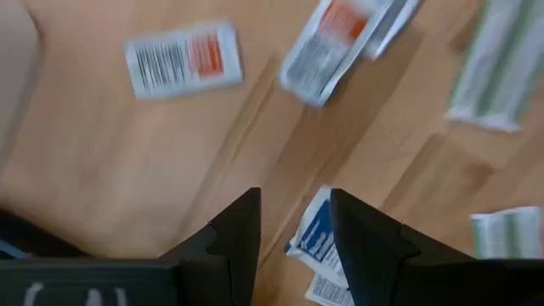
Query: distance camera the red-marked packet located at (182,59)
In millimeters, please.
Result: 160 mm.
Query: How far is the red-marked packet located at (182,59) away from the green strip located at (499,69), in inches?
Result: 7.1 in.
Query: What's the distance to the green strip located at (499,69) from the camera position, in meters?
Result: 0.154 m.
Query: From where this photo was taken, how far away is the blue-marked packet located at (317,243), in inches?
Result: 7.1 in.
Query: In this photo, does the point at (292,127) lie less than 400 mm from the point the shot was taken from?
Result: Yep.
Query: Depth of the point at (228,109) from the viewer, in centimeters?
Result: 16.5 cm.
